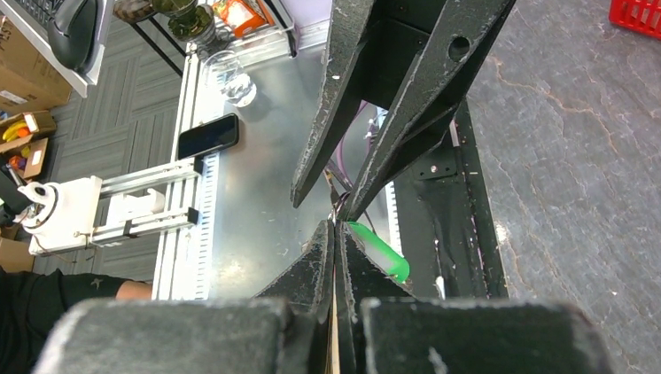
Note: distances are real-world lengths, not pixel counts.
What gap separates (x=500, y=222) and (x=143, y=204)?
2.274ft

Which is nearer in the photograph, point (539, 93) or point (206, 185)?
point (539, 93)

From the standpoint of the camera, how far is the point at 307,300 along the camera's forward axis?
3.01 inches

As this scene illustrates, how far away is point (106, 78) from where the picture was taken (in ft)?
8.200

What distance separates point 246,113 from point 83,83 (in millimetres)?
359

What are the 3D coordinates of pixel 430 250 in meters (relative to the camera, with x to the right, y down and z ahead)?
(0.150, 0.095, 0.571)

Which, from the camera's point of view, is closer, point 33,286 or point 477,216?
point 477,216

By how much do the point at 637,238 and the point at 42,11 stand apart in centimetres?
84.5

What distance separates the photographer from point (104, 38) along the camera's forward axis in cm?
46.1

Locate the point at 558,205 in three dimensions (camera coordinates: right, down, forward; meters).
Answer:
(0.324, 0.026, 0.532)

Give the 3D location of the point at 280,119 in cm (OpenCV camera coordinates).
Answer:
(-10.0, -13.6, 77.1)

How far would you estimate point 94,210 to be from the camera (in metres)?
0.817

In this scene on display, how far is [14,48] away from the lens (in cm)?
231.1

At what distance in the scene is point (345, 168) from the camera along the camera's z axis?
26.58 inches

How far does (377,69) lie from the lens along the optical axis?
0.616 ft

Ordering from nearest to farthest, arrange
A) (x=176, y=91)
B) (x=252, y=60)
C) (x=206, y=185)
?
(x=206, y=185) < (x=252, y=60) < (x=176, y=91)

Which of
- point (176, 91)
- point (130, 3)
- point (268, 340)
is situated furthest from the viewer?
point (176, 91)

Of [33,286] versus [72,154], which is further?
[72,154]

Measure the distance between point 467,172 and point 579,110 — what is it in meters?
0.190

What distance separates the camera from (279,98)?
0.792 m

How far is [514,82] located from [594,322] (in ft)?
1.234

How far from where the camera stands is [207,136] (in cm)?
80.8

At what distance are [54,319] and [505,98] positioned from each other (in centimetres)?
100.4
